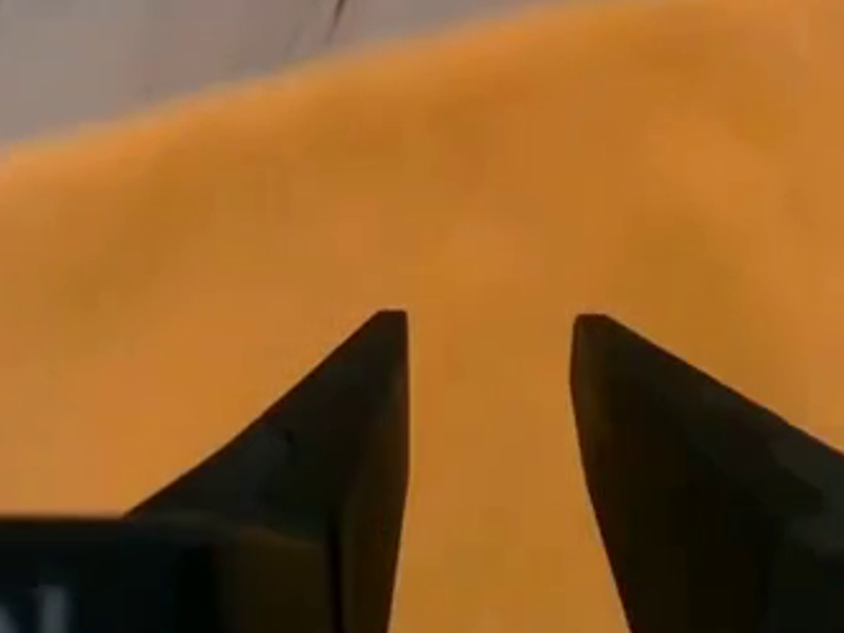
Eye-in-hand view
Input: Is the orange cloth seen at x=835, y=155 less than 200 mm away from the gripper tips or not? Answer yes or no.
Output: yes
